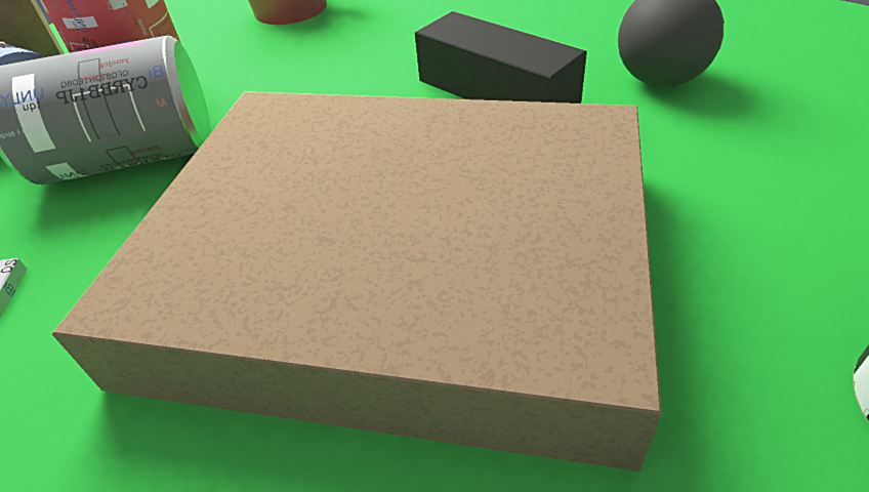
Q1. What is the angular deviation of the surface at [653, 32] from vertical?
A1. 26°

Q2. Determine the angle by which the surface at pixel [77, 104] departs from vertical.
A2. 37°

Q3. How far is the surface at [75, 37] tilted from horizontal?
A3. 90°

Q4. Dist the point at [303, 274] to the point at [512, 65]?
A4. 0.206 m

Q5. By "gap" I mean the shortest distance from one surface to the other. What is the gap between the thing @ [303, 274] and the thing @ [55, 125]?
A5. 0.026 m

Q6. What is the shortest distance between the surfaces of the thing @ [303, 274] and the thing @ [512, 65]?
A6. 0.036 m

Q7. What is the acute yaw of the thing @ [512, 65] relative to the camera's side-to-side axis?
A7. 42°

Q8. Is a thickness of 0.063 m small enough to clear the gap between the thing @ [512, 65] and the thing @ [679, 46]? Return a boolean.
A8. false

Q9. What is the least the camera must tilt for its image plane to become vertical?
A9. 45°

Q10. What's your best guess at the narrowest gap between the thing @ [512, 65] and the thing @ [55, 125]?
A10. 0.154 m

